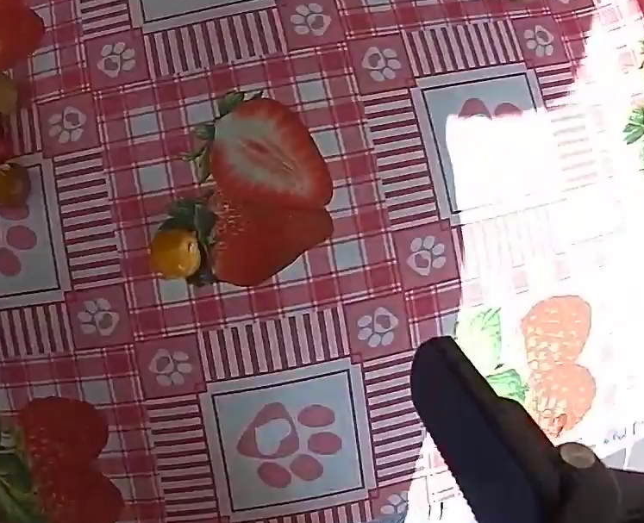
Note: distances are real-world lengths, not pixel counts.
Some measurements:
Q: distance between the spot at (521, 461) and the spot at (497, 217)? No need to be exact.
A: Close to 0.19 m.
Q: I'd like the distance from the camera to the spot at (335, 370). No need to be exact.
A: Somewhere near 0.25 m.
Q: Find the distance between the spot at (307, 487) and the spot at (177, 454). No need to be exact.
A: Close to 0.06 m.
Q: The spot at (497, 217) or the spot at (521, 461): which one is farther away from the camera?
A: Farther: the spot at (497, 217)
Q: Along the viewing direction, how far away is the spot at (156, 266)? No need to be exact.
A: I'd say 0.22 m.
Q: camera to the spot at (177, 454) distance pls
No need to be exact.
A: 0.24 m, roughly.
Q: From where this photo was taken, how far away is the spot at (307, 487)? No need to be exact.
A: About 0.24 m from the camera.
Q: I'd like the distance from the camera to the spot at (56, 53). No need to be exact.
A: Looks like 0.22 m.
